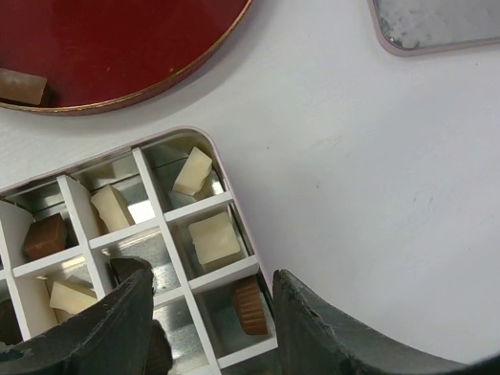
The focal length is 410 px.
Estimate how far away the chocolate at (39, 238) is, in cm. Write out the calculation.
True size: about 2.6 cm
Opposite edges: (23, 244), (66, 229)
Apparent size = sqrt((66 - 23)^2 + (244 - 229)^2) = 46 px
Distance from the camera = focal length * true size / apparent size = 410 * 2.6 / 46 = 23.2 cm
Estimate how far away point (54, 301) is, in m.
0.255
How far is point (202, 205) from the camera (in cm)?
23.7
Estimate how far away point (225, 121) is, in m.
0.301
